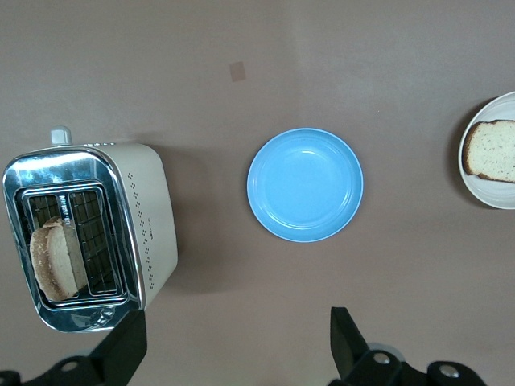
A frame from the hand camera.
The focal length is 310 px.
If the toaster were shoved to the right across the picture, would it head toward the edge or the middle?
The middle
If the camera panned left, would the toaster's distance from the centre of the view grow?
No
